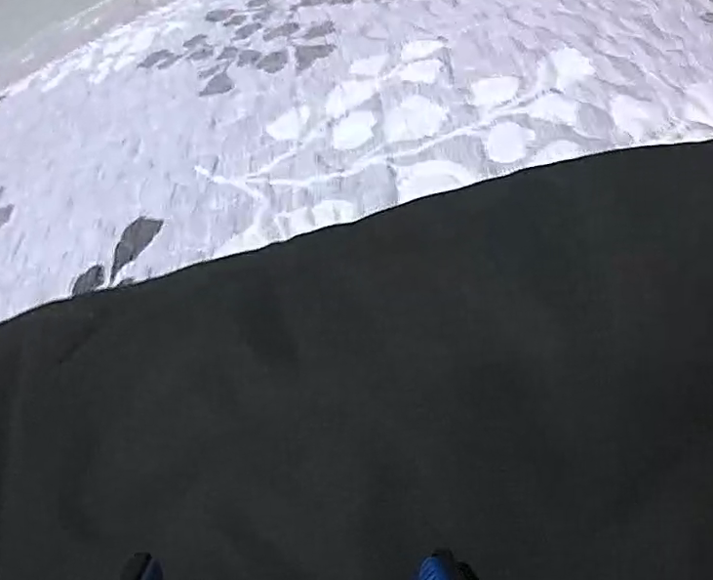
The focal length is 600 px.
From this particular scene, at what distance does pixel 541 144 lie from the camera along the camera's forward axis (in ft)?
0.68

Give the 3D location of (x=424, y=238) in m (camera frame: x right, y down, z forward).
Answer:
(0.020, -0.016, 0.180)

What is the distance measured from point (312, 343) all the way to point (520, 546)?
0.08m

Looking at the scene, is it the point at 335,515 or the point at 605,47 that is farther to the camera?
the point at 605,47

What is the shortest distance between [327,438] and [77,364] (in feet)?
0.32

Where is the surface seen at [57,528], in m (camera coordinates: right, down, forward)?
(-0.092, 0.071, 0.157)

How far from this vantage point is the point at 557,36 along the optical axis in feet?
0.82

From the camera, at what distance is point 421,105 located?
24.3cm

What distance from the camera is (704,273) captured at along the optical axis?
14.5 centimetres

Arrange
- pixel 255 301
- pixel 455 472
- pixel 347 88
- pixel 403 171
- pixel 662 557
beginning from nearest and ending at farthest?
pixel 662 557
pixel 455 472
pixel 255 301
pixel 403 171
pixel 347 88

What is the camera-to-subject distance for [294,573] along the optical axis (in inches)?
5.22

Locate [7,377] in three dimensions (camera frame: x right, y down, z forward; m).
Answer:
(-0.131, 0.029, 0.197)

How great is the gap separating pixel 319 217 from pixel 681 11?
21.0 centimetres

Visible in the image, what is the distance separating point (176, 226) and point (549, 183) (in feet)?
0.50

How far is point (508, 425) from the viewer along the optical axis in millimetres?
139

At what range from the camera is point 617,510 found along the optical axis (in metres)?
0.12

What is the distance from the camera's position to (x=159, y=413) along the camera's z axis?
170 mm

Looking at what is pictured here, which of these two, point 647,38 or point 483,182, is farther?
point 647,38

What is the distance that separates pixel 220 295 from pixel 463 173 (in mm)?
95

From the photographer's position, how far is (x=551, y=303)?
0.15m

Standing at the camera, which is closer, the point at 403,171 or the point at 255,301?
the point at 255,301

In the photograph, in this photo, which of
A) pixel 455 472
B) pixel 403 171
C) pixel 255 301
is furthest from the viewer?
pixel 403 171

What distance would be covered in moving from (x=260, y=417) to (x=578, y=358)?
8.6 cm
